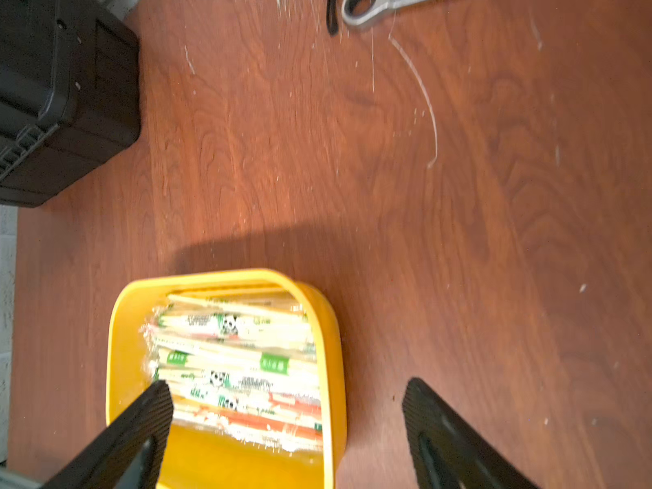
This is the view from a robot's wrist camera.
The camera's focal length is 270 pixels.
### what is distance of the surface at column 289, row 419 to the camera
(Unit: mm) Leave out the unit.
229

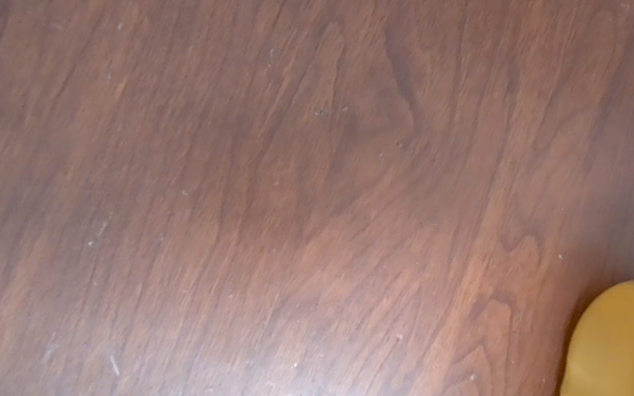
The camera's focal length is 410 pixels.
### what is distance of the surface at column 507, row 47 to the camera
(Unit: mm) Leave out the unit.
176

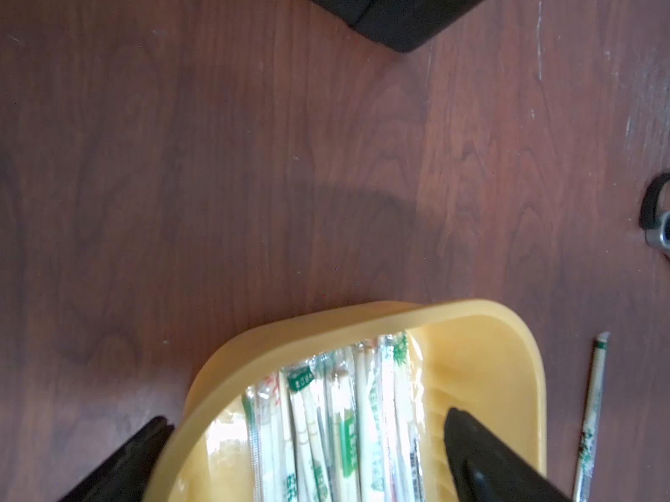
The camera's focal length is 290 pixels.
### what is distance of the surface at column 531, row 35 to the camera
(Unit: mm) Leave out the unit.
225

